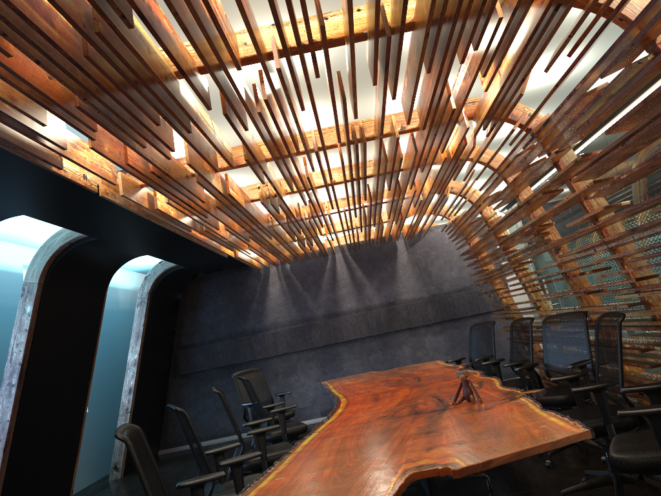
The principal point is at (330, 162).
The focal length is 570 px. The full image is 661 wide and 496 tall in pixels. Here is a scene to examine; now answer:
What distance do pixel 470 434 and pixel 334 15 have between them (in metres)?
2.48

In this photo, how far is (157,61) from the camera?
300cm

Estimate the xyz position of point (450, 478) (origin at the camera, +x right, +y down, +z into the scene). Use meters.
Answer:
(1.01, 2.64, 4.75)

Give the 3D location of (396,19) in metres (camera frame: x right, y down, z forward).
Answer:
(0.35, -0.77, 3.05)

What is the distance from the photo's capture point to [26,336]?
618 cm

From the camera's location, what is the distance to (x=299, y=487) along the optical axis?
274 centimetres

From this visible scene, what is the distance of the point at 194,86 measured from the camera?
315 cm

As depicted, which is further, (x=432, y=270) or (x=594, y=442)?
(x=432, y=270)

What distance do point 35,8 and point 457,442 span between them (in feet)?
9.57

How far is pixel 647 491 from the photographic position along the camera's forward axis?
4016 mm

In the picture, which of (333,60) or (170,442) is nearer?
(333,60)

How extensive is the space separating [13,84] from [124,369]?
9464 mm

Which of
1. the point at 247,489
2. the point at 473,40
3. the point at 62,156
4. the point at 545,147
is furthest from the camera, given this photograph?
the point at 545,147

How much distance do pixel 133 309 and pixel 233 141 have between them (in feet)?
24.4

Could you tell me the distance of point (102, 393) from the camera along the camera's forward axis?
976 centimetres

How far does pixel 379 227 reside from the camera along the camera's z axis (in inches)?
383

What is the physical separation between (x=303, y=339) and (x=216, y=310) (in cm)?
179

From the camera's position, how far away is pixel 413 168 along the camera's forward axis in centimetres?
609

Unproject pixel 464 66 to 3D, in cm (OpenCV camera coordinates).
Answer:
(94, -68, 396)

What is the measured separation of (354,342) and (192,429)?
7113 millimetres

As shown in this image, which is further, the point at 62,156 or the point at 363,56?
the point at 363,56

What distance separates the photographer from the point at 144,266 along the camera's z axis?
11.9 metres

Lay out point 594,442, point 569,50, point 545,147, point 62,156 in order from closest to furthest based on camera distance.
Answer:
point 62,156 < point 594,442 < point 545,147 < point 569,50
